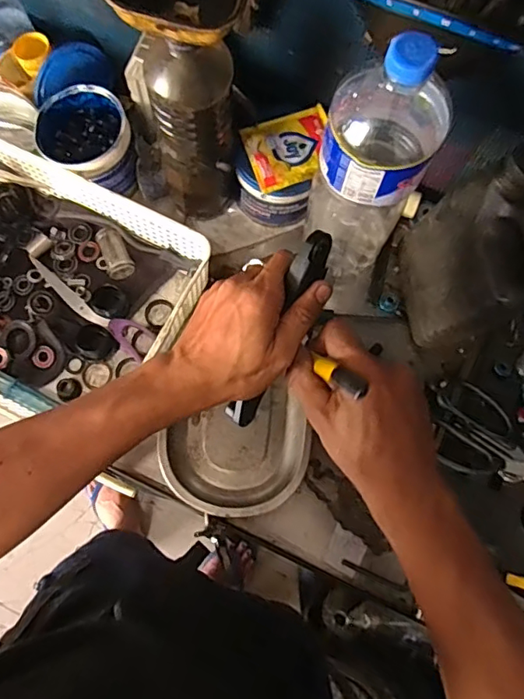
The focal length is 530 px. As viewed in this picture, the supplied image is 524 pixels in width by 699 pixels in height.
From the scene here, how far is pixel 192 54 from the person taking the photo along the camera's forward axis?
395mm

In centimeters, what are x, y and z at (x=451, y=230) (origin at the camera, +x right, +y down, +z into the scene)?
(17.8, -11.3, 50.3)

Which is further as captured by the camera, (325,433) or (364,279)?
(364,279)

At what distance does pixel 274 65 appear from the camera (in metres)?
0.511

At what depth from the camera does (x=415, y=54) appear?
0.331 m

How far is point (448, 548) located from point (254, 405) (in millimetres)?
184

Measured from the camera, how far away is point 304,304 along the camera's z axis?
1.276ft

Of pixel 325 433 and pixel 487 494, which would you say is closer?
pixel 325 433

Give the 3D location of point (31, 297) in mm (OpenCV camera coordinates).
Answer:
(-264, -59, 590)

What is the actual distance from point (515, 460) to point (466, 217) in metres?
0.226

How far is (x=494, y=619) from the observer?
341 millimetres

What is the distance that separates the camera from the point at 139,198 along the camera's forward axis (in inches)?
24.87

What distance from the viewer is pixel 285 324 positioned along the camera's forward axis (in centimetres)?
38.4

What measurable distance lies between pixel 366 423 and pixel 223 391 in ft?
0.340

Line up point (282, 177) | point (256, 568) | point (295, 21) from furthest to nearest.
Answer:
point (256, 568), point (282, 177), point (295, 21)

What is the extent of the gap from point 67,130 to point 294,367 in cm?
42.0

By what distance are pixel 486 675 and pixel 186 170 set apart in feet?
1.549

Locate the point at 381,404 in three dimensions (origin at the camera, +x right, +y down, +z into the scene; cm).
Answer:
(8.0, 3.6, 36.2)

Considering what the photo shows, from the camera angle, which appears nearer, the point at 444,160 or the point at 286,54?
the point at 286,54

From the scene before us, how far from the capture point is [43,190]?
23.77 inches

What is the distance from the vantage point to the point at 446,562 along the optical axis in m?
0.354

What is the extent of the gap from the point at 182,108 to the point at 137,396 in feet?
0.793

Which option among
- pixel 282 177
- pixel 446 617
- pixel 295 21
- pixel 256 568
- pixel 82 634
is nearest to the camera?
pixel 446 617
